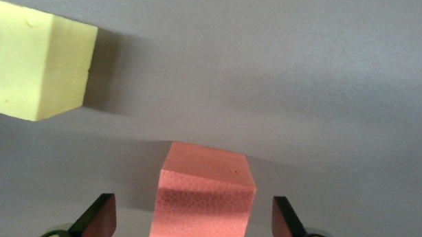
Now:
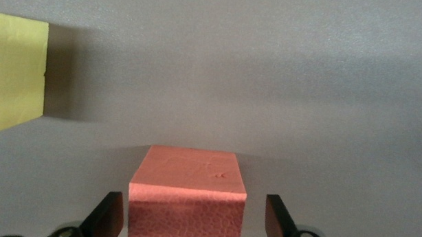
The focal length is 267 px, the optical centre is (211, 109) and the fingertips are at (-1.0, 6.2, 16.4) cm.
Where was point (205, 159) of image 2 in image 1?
[220, 157]
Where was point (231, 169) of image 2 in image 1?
[243, 167]
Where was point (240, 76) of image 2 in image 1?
[256, 89]
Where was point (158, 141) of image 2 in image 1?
[179, 138]
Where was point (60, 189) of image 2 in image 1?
[89, 171]
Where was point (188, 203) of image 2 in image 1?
[207, 191]
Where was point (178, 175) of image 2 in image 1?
[199, 167]
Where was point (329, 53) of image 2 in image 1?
[334, 77]
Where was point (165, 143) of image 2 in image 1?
[185, 140]
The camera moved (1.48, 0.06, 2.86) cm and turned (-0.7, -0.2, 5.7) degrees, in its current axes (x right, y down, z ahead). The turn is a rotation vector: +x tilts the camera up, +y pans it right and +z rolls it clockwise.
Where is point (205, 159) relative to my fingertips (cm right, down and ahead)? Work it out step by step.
In image 1: (220, 157)
Lens distortion: small
Corrected for the turn = (220, 157) rotated by (0.7, 0.2, -5.7) degrees = (225, 152)
Disparity in x = 225 - 205 = 20 px
Pixels from centre = 225 - 211 = 14 px
Depth = (focal length * move right - pixels from centre * move ahead) / disparity = (267 * 1.48 - 14 * 2.86) / 20 = (395.16 - 40.04) / 20 = 355.12 / 20 = 17.8 cm
Right of the camera = (x - centre x) * depth / focal length = (205 - 211) * 17.8 / 267 = -0.4 cm
Down from the camera = (y - centre y) * depth / focal length = (159 - 109) * 17.8 / 267 = 3.3 cm
From the fingertips = (right, down, depth) - fingertips = (-0.4, 3.3, 17.8) - (-1.0, 6.2, 16.4) = (0.6, -2.9, 1.4) cm
Is that point where the fingertips would close? no
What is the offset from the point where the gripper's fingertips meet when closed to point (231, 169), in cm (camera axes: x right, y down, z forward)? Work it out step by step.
In image 1: (243, 167)
Lens distortion: small
Corrected for the turn = (243, 167) rotated by (0.7, 0.2, -5.7) degrees = (249, 160)
Disparity in x = 249 - 231 = 18 px
Pixels from centre = 249 - 211 = 38 px
Depth = (focal length * move right - pixels from centre * move ahead) / disparity = (267 * 1.48 - 38 * 2.86) / 18 = (395.16 - 108.68) / 18 = 286.48 / 18 = 15.9 cm
Right of the camera = (x - centre x) * depth / focal length = (231 - 211) * 15.9 / 267 = 1.2 cm
Down from the camera = (y - centre y) * depth / focal length = (169 - 109) * 15.9 / 267 = 3.6 cm
From the fingertips = (right, down, depth) - fingertips = (1.2, 3.6, 15.9) - (-1.0, 6.2, 16.4) = (2.2, -2.6, -0.5) cm
Is that point where the fingertips would close? no
